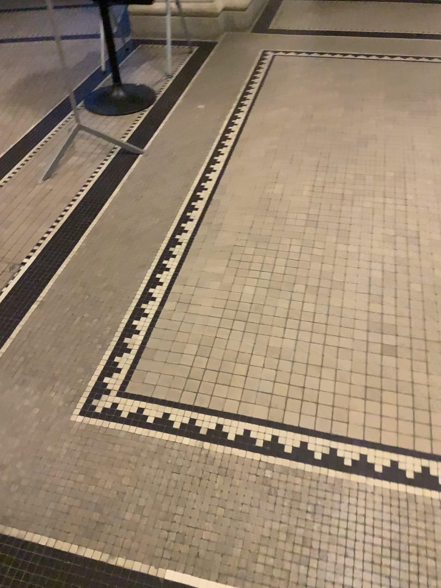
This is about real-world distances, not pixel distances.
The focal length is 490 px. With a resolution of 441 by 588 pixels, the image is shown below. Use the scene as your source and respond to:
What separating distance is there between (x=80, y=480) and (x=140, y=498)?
17 cm

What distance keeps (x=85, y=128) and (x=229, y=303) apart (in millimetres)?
1472

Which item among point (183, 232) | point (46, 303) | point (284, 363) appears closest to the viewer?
point (284, 363)

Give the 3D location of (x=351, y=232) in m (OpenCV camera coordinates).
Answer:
(0.53, -0.22, 1.96)

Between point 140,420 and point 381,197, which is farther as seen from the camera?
point 381,197

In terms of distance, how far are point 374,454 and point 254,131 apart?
6.10 ft

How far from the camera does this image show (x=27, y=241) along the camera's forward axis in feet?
6.52

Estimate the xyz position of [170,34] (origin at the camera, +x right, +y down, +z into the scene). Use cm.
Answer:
(-38, -194, 372)

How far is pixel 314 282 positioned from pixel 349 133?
1165 mm

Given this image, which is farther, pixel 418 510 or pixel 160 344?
pixel 160 344

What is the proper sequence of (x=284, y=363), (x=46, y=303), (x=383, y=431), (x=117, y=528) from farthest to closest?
(x=46, y=303), (x=284, y=363), (x=383, y=431), (x=117, y=528)

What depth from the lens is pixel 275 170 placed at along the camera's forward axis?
7.59 ft

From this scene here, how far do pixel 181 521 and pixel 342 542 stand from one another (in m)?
0.38

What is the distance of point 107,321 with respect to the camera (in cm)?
165

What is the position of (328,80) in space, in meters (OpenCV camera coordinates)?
(0.68, -1.30, 3.05)

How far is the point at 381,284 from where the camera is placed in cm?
173

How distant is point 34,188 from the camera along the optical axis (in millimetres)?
2279

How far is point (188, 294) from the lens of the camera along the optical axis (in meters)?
1.74

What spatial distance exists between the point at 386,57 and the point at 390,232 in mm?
1954

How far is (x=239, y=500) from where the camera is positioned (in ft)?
3.96

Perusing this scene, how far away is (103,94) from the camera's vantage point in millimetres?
3004

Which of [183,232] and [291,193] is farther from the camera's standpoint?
[291,193]

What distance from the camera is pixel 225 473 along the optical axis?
49.5 inches
